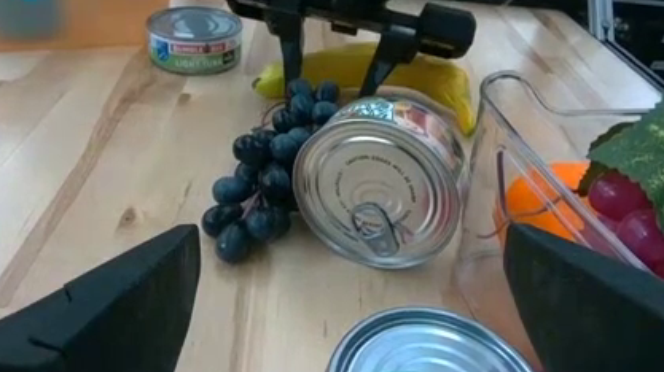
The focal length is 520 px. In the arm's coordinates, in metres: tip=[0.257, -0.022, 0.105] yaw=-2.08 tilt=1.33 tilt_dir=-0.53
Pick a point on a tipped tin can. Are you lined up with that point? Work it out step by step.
Tipped tin can: pixel (381, 177)
Where the gripper would land if lowered vertically: below the image
Offset right in the image ≈ 0.030 m
Offset up in the image ≈ 0.119 m
Image right, in the arm's axes = (cos(yaw), sin(yaw)) = (cos(-2.08), sin(-2.08)) = (-0.487, -0.873)
Image up, in the arm's axes = (-sin(yaw), cos(yaw)) = (0.873, -0.487)
Move = offset right * image right + offset up * image up = 0.030 * (-0.487, -0.873) + 0.119 * (0.873, -0.487) = (0.089, -0.084) m
Goal = tip + move = (0.257, -0.022) + (0.089, -0.084) = (0.346, -0.106) m
Distance to move = sqrt(0.089^2 + (-0.084)^2) = 0.122 m
Lined up (within 0.02 m)? 0.122 >= 0.02, so no
